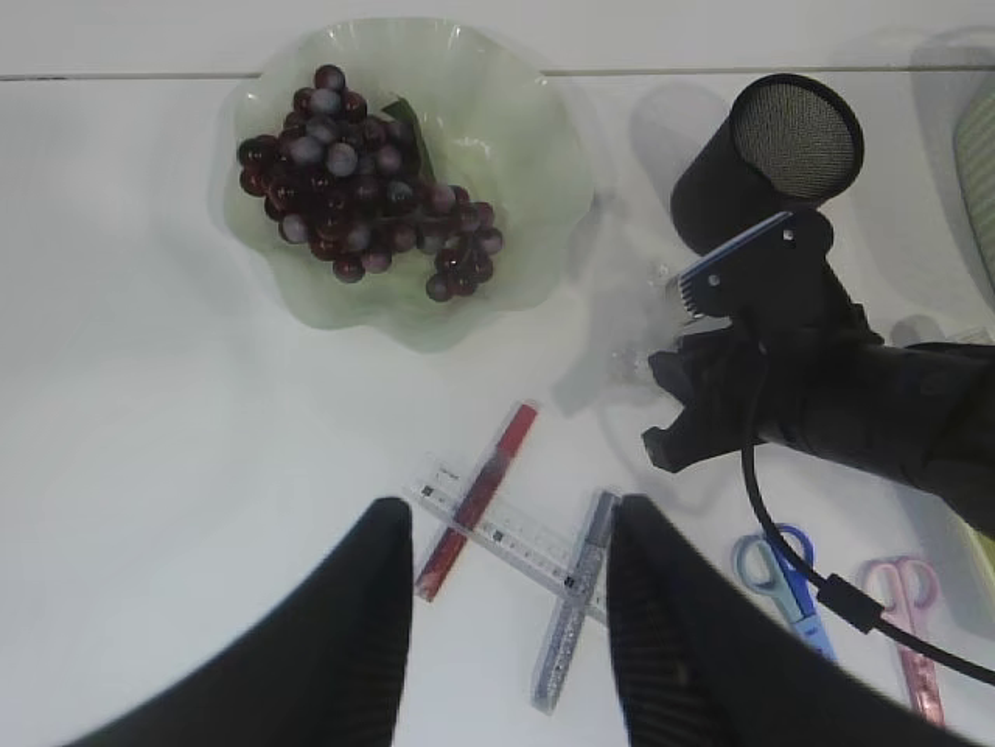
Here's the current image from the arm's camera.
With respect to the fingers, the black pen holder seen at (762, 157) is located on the right.
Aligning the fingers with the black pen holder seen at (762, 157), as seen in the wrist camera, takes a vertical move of 10 millimetres up.
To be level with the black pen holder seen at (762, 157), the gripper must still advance 397 millimetres.
